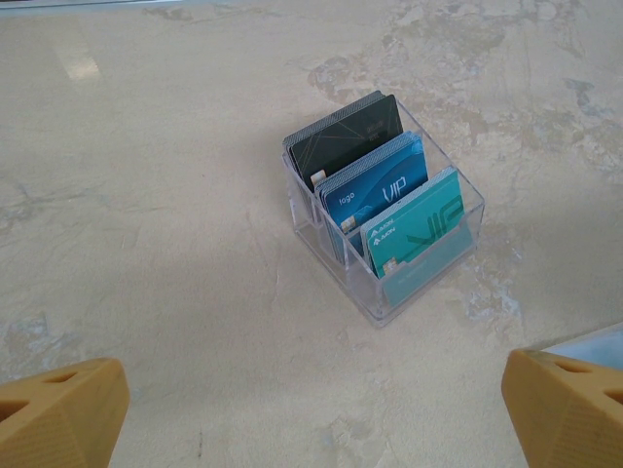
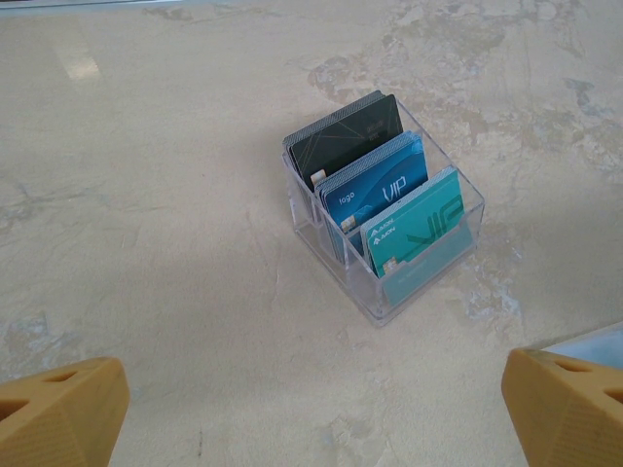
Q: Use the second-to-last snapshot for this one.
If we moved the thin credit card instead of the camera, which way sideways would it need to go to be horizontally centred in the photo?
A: Left
